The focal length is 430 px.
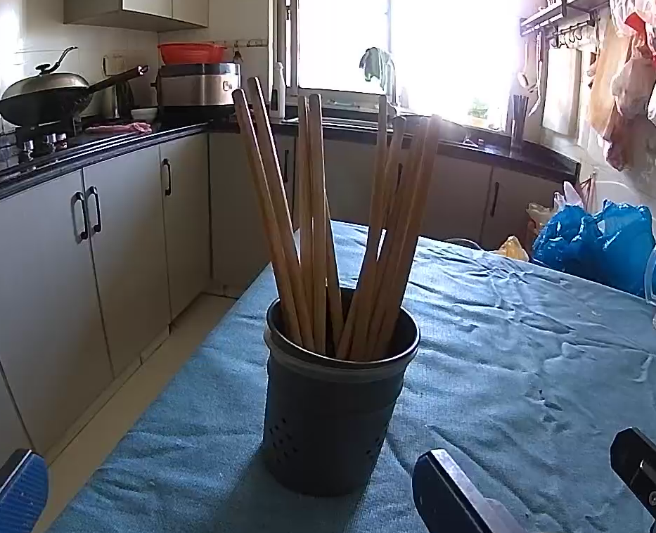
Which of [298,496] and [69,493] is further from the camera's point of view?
[69,493]

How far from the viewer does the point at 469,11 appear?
1803mm

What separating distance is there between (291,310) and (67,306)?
3.177ft

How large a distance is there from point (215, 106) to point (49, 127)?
0.689m

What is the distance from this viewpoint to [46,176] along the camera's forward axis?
0.816 m

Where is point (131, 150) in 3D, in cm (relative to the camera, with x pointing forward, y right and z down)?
(114.4, -55.6, -35.7)

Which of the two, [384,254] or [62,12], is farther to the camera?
[62,12]

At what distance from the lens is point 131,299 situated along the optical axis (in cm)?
126.5

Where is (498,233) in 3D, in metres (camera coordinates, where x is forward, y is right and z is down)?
(1.553, 0.653, -0.140)

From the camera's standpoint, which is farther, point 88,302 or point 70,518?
point 88,302

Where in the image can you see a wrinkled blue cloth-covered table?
[482,336]

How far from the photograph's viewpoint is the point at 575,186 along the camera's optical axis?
4.604 feet

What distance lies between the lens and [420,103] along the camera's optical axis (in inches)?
79.36

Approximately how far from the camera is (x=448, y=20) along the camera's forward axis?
184.5 cm

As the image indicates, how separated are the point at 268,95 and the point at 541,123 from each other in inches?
51.29

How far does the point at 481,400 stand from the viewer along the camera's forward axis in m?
0.336

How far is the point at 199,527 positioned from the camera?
193 millimetres

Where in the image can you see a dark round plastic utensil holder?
[335,406]

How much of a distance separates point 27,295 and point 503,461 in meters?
0.969
